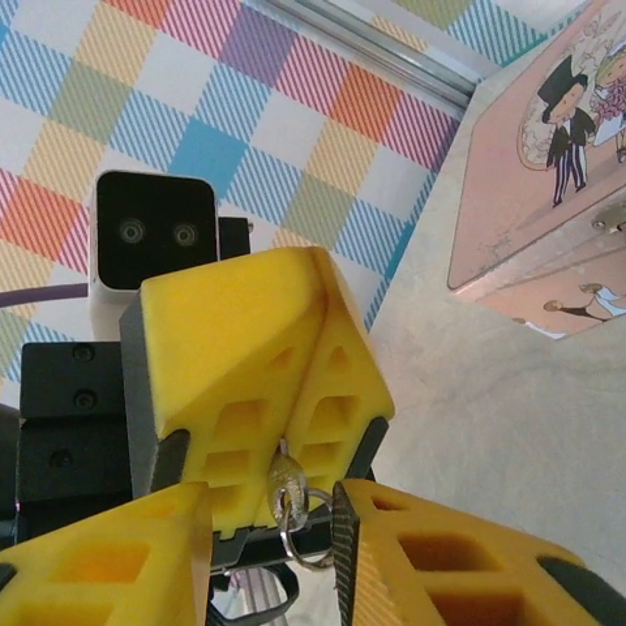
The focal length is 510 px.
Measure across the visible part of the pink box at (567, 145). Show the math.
Real span ≈ 20.1 cm
Opposite edges: (567, 29), (567, 334)
Span in pixels = 334 - 29 = 305 px
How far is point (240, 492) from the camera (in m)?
0.106
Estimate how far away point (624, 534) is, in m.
0.255
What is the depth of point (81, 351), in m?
0.148
